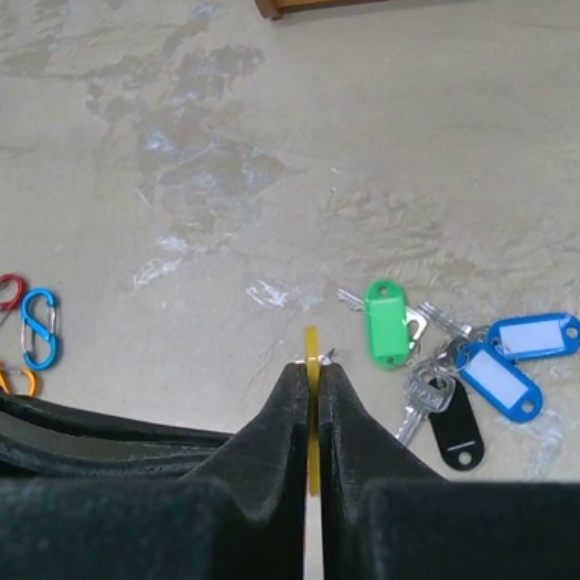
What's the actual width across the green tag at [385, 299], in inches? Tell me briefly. The green tag at [385, 299] is approximately 0.8 inches in width.
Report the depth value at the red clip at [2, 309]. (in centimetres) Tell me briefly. The red clip at [2, 309] has a depth from the camera of 37.8 centimetres.
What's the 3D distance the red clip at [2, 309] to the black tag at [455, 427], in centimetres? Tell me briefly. From the red clip at [2, 309] to the black tag at [455, 427] it is 28.7 centimetres.
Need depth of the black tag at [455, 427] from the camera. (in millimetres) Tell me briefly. Measured from the camera, the black tag at [455, 427] is 302 millimetres away.
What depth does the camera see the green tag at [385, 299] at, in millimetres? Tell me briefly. The camera is separated from the green tag at [385, 299] by 325 millimetres.
